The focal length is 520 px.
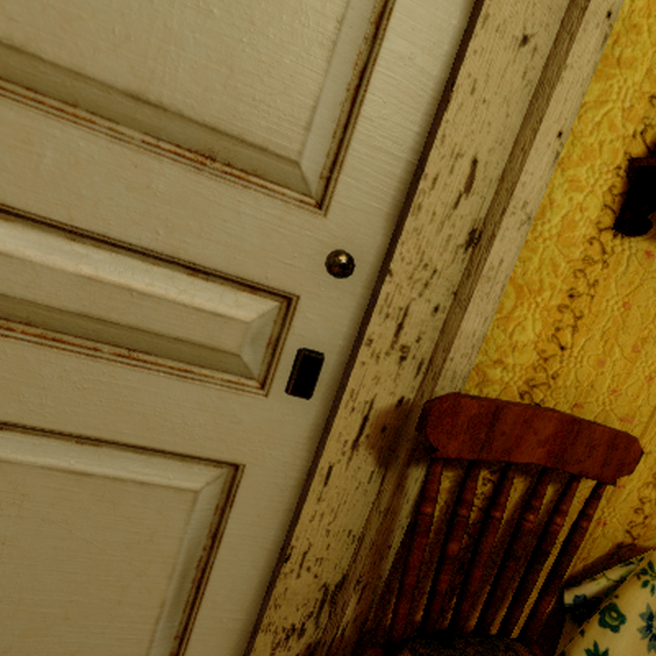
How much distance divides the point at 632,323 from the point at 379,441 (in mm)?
635

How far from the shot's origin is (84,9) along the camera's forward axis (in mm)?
872

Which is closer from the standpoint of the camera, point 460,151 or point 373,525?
point 460,151

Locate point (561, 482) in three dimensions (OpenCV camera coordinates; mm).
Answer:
(576, 383, 1206)

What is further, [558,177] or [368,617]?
[368,617]

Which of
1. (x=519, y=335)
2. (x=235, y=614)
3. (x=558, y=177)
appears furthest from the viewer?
(x=235, y=614)

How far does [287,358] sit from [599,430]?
656 millimetres

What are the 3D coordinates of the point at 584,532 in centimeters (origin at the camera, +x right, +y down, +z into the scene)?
(57, 45, 107)

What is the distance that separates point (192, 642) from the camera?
1.19 metres

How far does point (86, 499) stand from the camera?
1065 millimetres

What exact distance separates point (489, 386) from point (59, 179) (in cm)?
87

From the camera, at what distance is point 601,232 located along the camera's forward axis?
105 cm

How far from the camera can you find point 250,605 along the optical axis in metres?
1.20

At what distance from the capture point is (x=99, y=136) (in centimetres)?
92

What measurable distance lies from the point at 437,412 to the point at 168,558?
0.68 m

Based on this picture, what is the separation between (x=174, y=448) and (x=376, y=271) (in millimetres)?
532

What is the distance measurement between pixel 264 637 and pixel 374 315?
78cm

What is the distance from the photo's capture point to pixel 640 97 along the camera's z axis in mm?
994

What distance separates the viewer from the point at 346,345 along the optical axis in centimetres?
108

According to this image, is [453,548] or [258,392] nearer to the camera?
[453,548]

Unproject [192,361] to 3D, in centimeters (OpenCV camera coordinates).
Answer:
(-25, 7, 105)

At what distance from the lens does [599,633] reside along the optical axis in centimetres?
110

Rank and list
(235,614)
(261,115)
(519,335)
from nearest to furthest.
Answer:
(261,115) < (519,335) < (235,614)
